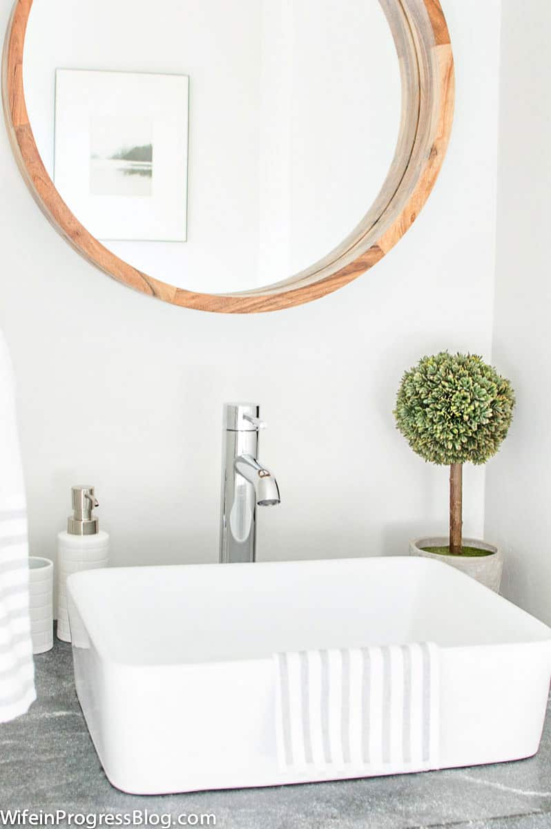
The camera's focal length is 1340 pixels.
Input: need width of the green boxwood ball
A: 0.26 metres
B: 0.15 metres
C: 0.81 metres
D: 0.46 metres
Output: B
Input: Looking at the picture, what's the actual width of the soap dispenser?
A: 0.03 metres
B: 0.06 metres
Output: B
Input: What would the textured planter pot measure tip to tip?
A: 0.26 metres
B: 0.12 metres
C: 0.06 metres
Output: B
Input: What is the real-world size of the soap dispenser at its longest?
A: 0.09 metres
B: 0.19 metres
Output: B
